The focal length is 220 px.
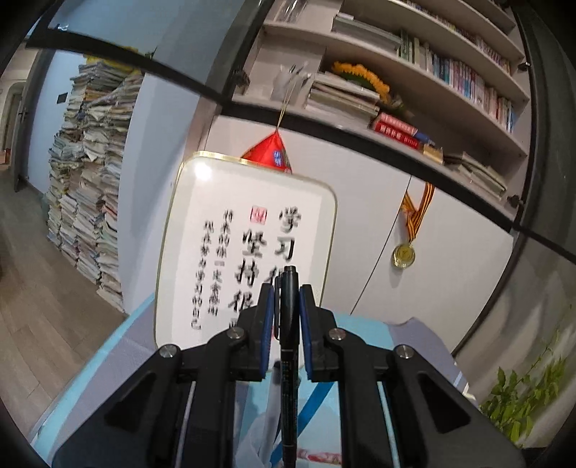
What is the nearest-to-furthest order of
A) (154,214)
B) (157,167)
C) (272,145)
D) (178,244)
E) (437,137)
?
(178,244) → (272,145) → (157,167) → (154,214) → (437,137)

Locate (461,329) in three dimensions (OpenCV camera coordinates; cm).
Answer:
(65.7, 36.2, 59.1)

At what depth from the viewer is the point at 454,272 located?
52.8 centimetres

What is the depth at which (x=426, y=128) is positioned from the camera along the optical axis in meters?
0.66

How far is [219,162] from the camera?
0.744ft

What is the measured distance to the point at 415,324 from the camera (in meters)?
0.43

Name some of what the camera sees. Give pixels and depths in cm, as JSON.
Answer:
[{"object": "black pen", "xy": [289, 346], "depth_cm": 10.3}]

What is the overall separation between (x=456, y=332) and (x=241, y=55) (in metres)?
1.14

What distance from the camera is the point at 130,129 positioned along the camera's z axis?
44.5 centimetres

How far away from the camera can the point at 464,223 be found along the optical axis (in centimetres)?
48.3

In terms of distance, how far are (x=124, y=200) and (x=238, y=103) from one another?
0.43 m

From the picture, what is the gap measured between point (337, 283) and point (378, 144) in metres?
0.38

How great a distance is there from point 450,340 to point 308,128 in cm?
88.1

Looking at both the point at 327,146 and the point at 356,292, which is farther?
the point at 356,292

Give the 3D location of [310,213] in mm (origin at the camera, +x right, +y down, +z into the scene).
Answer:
(25, -25, 258)

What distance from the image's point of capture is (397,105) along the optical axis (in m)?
0.53

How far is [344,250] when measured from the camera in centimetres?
54.6

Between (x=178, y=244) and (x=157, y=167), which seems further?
(x=157, y=167)
